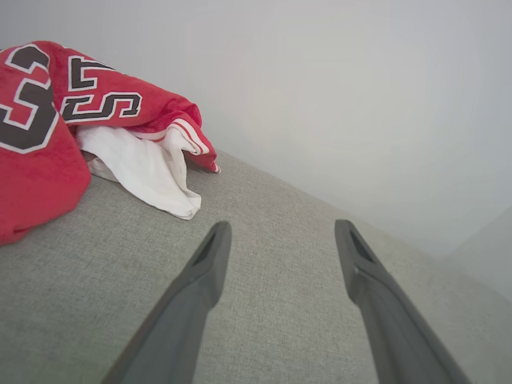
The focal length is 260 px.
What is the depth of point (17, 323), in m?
0.143
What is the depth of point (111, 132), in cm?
24.3
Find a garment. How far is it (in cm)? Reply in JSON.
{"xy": [30, 89], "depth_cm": 18.6}
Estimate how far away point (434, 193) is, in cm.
66.6
